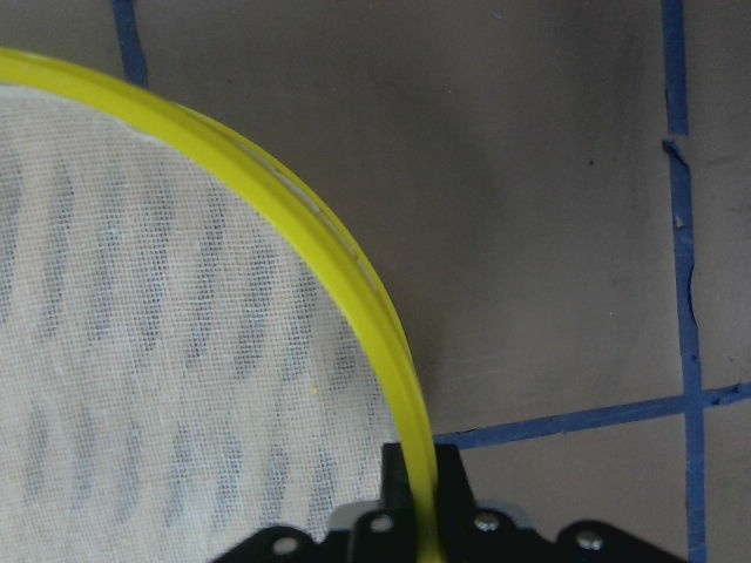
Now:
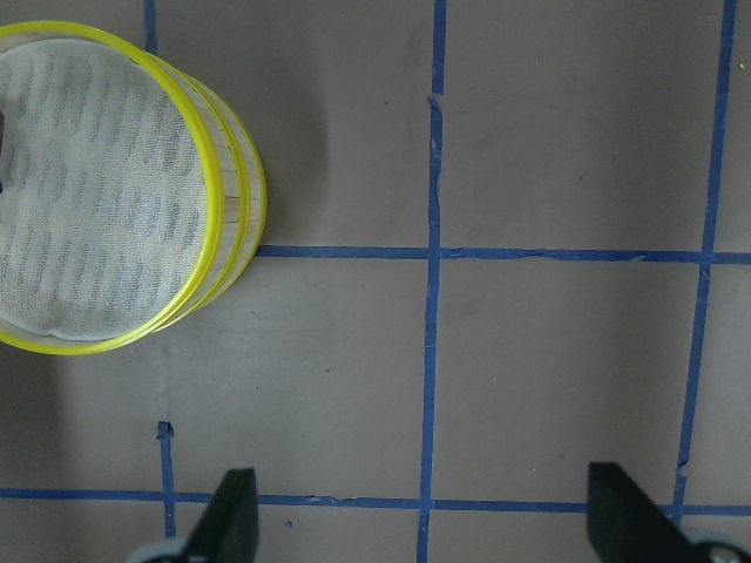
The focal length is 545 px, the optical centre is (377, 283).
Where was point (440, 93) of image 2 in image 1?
[683, 132]
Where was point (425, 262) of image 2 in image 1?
[680, 418]
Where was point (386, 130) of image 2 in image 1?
[597, 210]
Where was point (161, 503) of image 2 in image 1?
out of view
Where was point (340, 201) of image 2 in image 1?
[529, 343]
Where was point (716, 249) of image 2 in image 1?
out of view
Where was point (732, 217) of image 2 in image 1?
out of view
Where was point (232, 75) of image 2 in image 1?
[311, 154]
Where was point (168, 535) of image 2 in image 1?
out of view
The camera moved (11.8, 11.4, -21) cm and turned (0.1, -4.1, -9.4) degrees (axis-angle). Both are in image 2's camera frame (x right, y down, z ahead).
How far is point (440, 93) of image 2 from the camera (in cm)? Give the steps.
Same point in image 1: (683, 132)
Lens distortion: small
Corrected for the turn = (683, 132) rotated by (-0.1, 4.1, 9.4) degrees = (758, 184)
Shift in x = 758 - 440 = 318 px
Pixels from centre = 758 - 377 = 381 px
Depth = (focal length * move right - pixels from centre * move ahead) / shift = (545 * 11.8 - 381 * (-21)) / 318 = (6431 - (-8001)) / 318 = 14432 / 318 = 45.4 cm
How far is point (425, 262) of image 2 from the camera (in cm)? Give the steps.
Same point in image 1: (680, 418)
Lens distortion: small
Corrected for the turn = (680, 418) rotated by (-0.1, 4.1, 9.4) degrees = (705, 478)
Shift in x = 705 - 425 = 280 px
Pixels from centre = 705 - 377 = 328 px
Depth = (focal length * move right - pixels from centre * move ahead) / shift = (545 * 11.8 - 328 * (-21)) / 280 = (6431 - (-6888)) / 280 = 13319 / 280 = 47.6 cm
